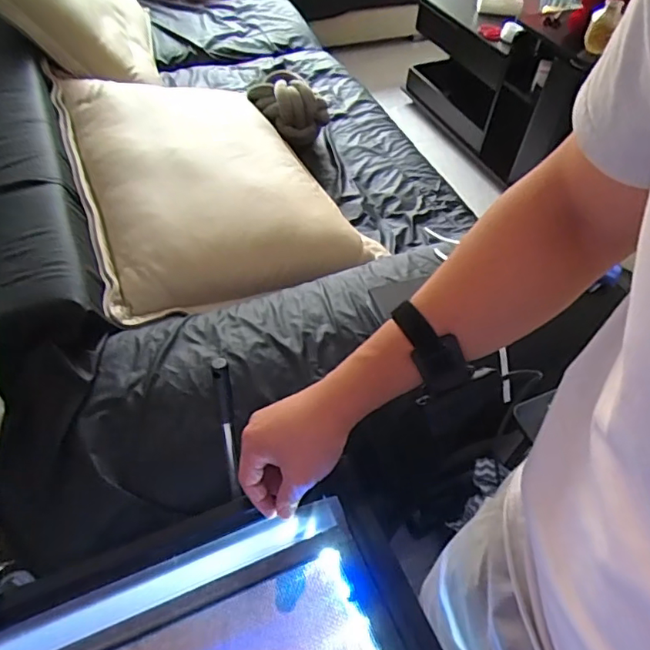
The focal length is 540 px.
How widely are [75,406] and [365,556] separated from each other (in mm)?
531

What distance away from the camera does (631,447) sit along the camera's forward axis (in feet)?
0.735

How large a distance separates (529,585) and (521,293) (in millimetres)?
209

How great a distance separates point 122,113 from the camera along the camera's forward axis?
1334 mm

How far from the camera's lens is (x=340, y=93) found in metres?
1.843

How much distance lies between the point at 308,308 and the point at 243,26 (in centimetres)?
169.1

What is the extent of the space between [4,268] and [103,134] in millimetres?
540

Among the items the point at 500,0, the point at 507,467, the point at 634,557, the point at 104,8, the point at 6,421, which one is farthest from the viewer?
the point at 500,0

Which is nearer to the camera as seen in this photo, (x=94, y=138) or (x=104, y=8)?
(x=94, y=138)

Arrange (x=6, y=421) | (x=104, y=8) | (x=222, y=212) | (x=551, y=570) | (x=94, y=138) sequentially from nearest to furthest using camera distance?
(x=551, y=570) < (x=6, y=421) < (x=222, y=212) < (x=94, y=138) < (x=104, y=8)

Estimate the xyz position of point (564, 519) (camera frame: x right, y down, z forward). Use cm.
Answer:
(13.7, 11.1, 30.7)

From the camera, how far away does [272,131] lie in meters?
1.452

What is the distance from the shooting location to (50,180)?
105.0cm

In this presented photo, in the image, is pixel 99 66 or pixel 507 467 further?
pixel 99 66

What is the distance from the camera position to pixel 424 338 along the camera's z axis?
41.1 centimetres

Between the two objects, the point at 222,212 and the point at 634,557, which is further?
the point at 222,212

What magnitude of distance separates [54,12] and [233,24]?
925mm

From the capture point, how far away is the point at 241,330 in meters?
0.918

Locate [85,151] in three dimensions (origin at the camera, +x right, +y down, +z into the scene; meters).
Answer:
(-0.556, -0.402, 1.249)

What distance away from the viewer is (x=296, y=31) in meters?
2.150

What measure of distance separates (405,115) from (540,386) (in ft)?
6.407

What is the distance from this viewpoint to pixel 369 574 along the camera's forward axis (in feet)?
1.503

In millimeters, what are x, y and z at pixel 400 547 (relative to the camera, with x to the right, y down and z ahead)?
(182, 537, 1304)
